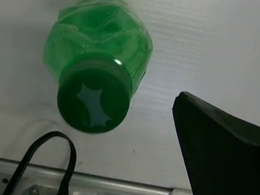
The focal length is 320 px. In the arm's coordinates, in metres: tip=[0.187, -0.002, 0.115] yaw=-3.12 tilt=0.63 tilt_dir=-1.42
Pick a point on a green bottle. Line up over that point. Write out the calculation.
Green bottle: at (98, 49)
Going straight down, the gripper lands at: (77, 99)
Gap right in the picture ~ 0.009 m
Gap up in the picture ~ 0.025 m
Picture right, in the arm's axes = (cos(yaw), sin(yaw)) = (cos(-3.12), sin(-3.12)) = (-1.000, -0.022)
Picture up, in the arm's axes = (-sin(yaw), cos(yaw)) = (0.022, -1.000)
Move = gap right * picture right + gap up * picture up = 0.009 * (-1.000, -0.022) + 0.025 * (0.022, -1.000) = (-0.008, -0.025) m
Target = tip + move = (0.187, -0.002) + (-0.008, -0.025) = (0.179, -0.027) m
Distance to move = sqrt((-0.008)**2 + (-0.025)**2) = 0.026 m
Already lined up (within 0.02 m)? 0.026 >= 0.02, so no
